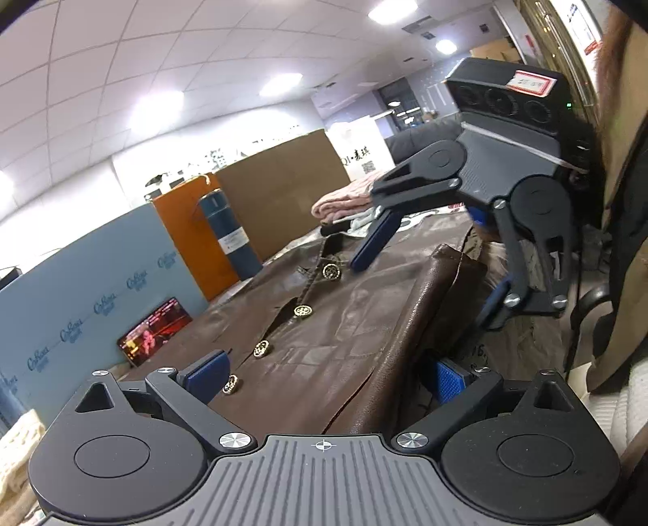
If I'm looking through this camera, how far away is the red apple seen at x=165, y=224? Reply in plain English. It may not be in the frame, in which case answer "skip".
skip
